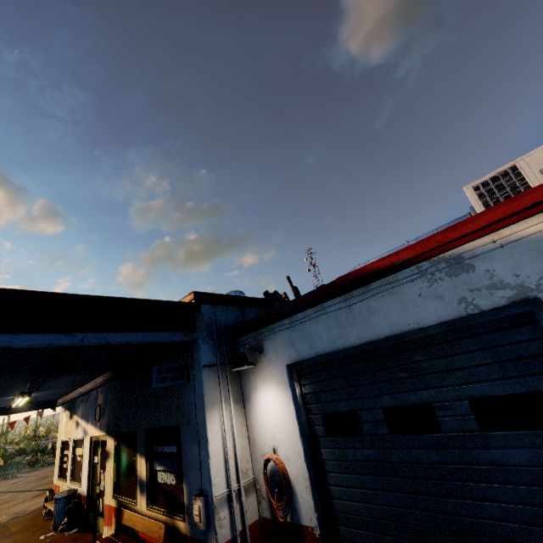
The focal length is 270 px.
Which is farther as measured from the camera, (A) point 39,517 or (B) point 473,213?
(A) point 39,517

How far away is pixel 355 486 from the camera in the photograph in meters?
3.95

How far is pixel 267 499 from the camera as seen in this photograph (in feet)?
15.8

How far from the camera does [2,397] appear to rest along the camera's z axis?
9234 millimetres

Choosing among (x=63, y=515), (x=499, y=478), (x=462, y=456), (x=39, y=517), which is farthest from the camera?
(x=39, y=517)

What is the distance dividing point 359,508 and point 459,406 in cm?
212

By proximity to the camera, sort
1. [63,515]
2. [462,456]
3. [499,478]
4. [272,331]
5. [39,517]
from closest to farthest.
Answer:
[499,478]
[462,456]
[272,331]
[63,515]
[39,517]

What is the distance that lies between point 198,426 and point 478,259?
5.24 metres

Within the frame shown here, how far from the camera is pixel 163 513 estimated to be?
5.47 m

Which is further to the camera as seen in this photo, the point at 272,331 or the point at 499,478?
the point at 272,331

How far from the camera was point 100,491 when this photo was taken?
8.43m

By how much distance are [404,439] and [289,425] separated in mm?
1883

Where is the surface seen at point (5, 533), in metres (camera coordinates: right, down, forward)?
(-9.41, 9.26, 9.61)

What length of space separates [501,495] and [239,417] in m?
4.05

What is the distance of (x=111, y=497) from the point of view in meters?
7.51

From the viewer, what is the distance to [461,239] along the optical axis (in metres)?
3.27

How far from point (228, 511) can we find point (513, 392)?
4.64 m

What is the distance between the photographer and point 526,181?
145 inches

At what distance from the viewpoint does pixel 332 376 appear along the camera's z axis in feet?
14.6

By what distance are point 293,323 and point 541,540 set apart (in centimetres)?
363

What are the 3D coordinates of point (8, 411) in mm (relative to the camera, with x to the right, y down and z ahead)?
(-11970, 6341, 12336)

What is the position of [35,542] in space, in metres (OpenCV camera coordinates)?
(-7.12, 8.17, 8.18)

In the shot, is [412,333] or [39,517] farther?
[39,517]
